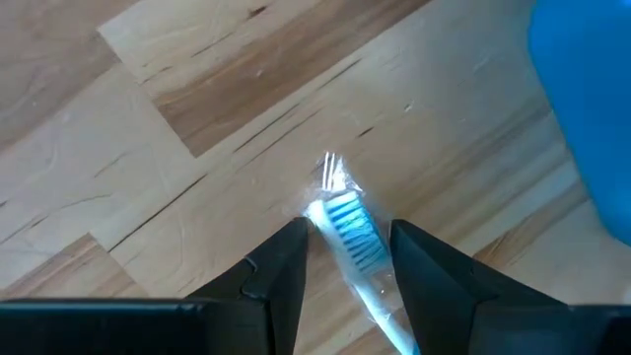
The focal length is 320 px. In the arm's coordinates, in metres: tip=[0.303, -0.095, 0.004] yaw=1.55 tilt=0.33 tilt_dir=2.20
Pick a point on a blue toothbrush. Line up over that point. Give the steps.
Blue toothbrush: at (352, 237)
Spot straight below the gripper: (347, 236)
Error right in the picture ≈ 0.001 m
Error up in the picture ≈ 0.000 m
Picture right, in the arm's axes = (cos(yaw), sin(yaw)) = (cos(1.55), sin(1.55)) = (0.021, 1.000)
Picture up, in the arm's axes = (-sin(yaw), cos(yaw)) = (-1.000, 0.021)
Move = error right * picture right + error up * picture up = 0.001 * (0.021, 1.000) + 0.000 * (-1.000, 0.021) = (0.000, 0.001) m
New position = tip + move = (0.303, -0.095) + (0.000, 0.001) = (0.303, -0.094) m
Distance to move = sqrt(0.000^2 + 0.001^2) = 0.001 m
Lined up before the move (within 0.02 m)? 0.001 < 0.02, so yes
